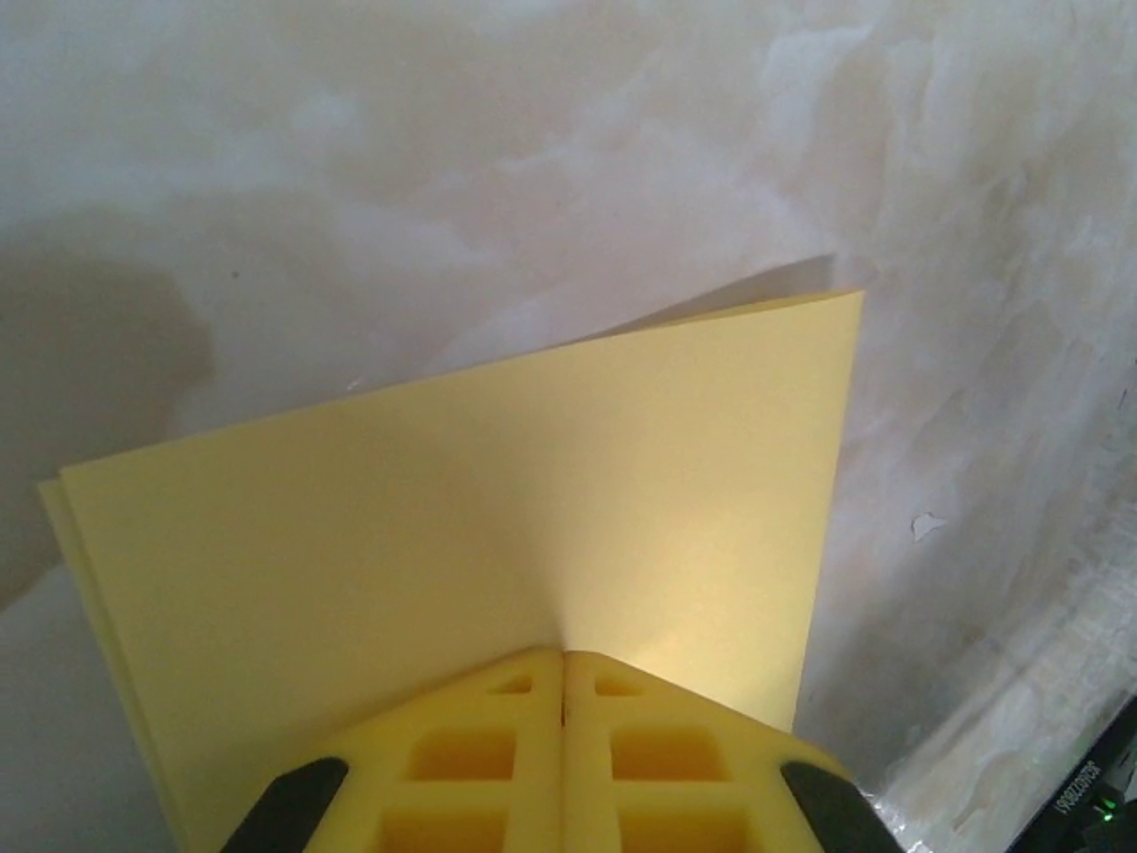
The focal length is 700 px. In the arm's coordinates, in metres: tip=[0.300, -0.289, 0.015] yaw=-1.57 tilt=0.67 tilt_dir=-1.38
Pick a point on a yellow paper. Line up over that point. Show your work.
Yellow paper: at (613, 496)
Going straight down, the gripper lands at: (557, 682)
Error right in the image ≈ 0.008 m
Error up in the image ≈ 0.026 m
Image right, in the arm's axes = (cos(yaw), sin(yaw)) = (cos(-1.57), sin(-1.57)) = (0.001, -1.000)
Image up, in the arm's axes = (-sin(yaw), cos(yaw)) = (1.000, 0.001)
Move = error right × image right + error up × image up = 0.008 × (0.001, -1.000) + 0.026 × (1.000, 0.001) = (0.026, -0.008) m
New position = tip + move = (0.300, -0.289) + (0.026, -0.008) = (0.326, -0.297) m
Length of the move = √(0.026² + (-0.008)²) = 0.027 m
Already lined up (within 0.02 m)? 0.027 ≥ 0.02, so no
